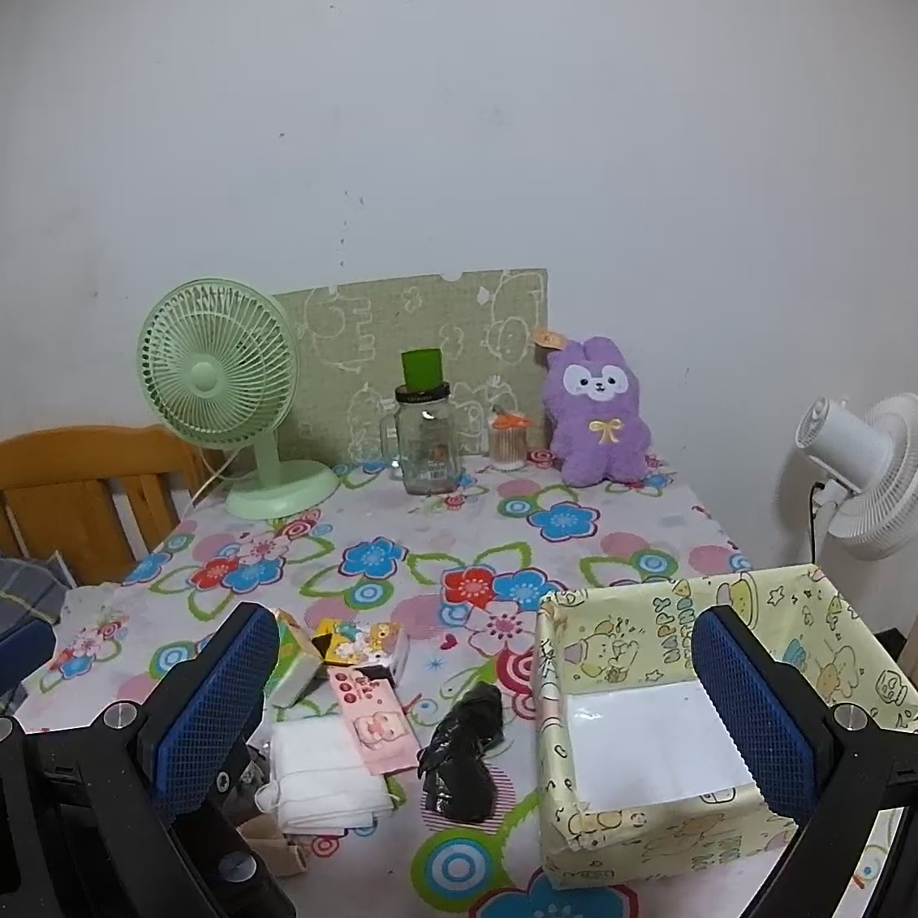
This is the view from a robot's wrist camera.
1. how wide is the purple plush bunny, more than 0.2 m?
no
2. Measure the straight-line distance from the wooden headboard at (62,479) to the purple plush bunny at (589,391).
approx. 1.006 m
